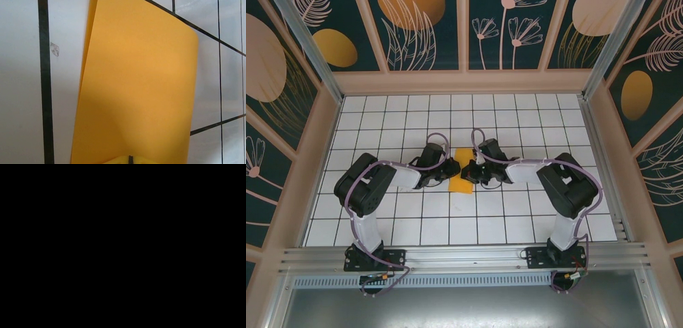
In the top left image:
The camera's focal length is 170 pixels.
fingers to the paper @ column 137, row 84 how far Answer: ~4.7 cm
